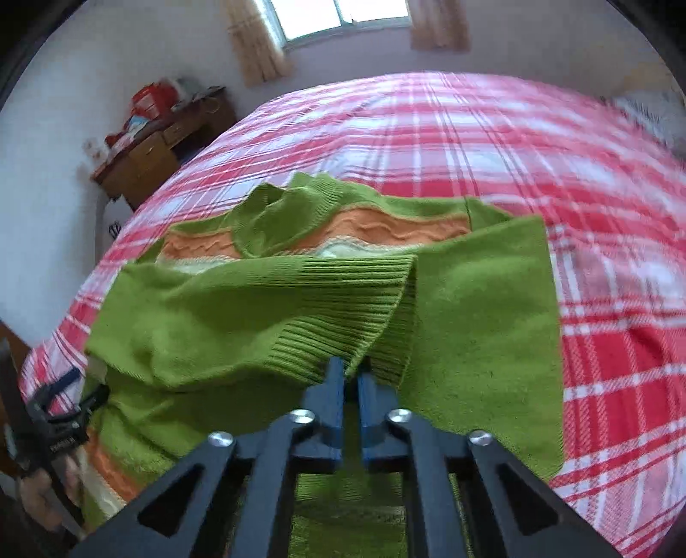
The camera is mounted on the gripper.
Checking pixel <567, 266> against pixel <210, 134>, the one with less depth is pixel <567, 266>.
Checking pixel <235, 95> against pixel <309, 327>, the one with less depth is pixel <309, 327>.
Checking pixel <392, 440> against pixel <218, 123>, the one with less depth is pixel <392, 440>.
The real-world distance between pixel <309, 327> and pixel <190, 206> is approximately 34 centimeters.
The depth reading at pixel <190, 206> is 34 centimeters.
